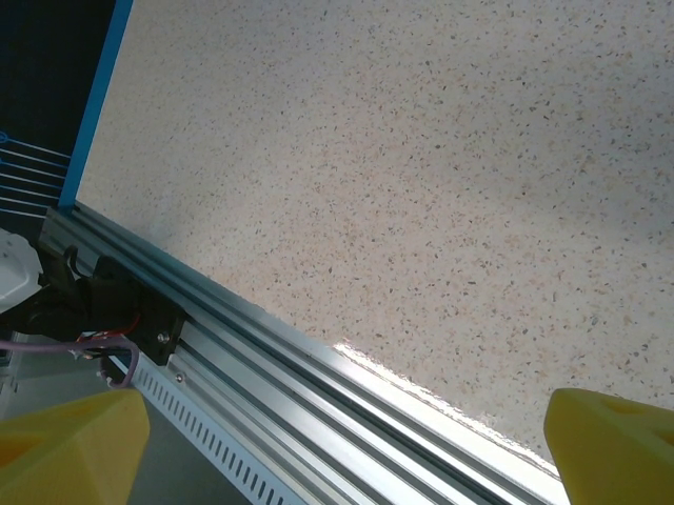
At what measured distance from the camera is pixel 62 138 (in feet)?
2.218

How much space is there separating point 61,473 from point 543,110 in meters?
0.320

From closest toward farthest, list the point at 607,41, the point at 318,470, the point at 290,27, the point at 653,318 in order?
the point at 653,318 → the point at 607,41 → the point at 318,470 → the point at 290,27

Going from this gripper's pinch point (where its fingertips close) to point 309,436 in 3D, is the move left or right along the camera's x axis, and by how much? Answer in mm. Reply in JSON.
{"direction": "left", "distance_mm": 27}

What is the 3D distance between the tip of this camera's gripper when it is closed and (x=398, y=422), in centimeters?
25.1

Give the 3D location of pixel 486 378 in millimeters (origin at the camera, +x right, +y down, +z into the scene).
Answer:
(103, 85, 286)

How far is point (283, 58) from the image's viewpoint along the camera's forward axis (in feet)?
1.410

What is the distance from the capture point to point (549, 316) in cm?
26.9

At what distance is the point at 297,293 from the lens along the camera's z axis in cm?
38.4

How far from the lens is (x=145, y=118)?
22.01 inches

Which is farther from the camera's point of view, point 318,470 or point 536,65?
point 318,470

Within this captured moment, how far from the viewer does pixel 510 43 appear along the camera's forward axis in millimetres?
304

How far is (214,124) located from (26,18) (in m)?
0.379

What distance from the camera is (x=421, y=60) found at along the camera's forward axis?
1.121ft

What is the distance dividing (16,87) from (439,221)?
26.32 inches

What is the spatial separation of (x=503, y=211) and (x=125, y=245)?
48.2cm

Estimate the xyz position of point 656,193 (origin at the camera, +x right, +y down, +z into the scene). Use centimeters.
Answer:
(19.2, -3.8, 24.6)

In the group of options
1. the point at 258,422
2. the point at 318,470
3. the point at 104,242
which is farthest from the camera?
the point at 104,242

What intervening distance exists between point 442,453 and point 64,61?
0.764 meters

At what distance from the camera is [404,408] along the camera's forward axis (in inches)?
12.54

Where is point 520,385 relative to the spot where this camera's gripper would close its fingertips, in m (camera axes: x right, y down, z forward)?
(0.120, 0.051, 0.180)

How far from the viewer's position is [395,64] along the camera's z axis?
13.99 inches

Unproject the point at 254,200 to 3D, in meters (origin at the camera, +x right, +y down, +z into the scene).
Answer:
(-0.087, -0.058, 0.428)

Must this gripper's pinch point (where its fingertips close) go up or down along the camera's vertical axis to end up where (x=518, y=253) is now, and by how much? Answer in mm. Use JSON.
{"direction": "up", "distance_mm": 37}

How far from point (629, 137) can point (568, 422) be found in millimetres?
244

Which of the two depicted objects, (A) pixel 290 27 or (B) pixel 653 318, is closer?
(B) pixel 653 318

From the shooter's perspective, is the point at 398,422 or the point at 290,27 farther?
the point at 290,27
